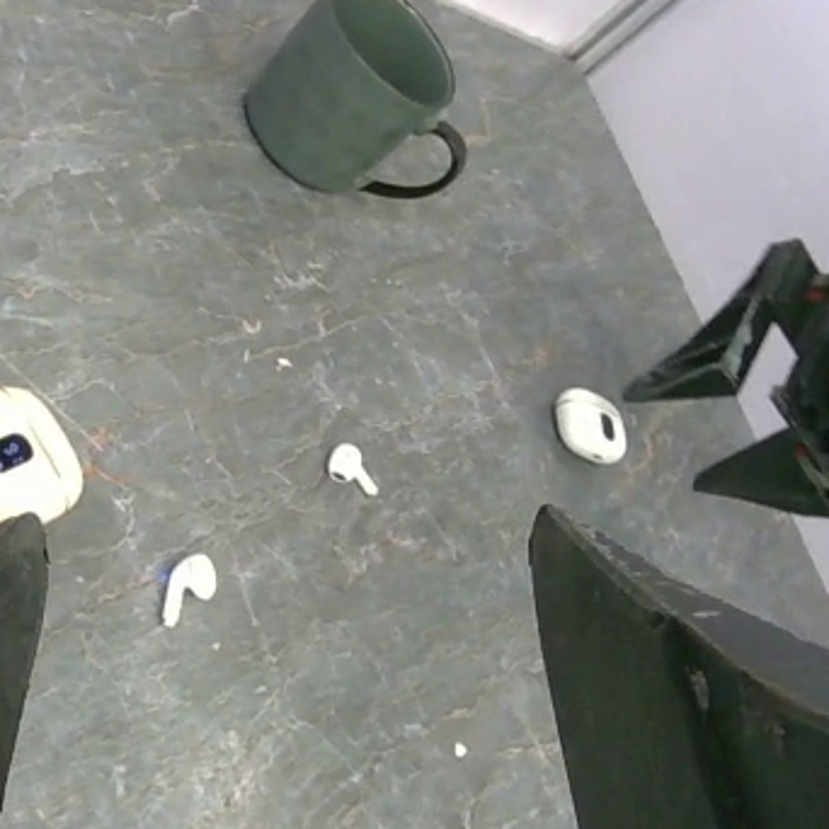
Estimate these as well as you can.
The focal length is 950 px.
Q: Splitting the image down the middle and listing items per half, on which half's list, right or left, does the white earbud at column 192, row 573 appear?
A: Left
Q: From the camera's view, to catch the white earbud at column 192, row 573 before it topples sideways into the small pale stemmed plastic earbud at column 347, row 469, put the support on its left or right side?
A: Right
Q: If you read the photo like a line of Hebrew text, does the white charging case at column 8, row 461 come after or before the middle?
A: After
